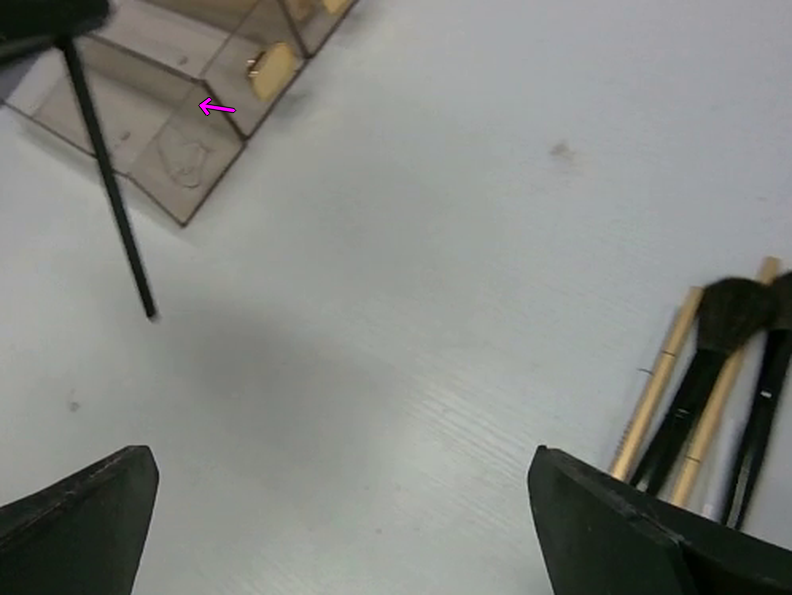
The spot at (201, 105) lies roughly 33.3 cm from the fingertips.
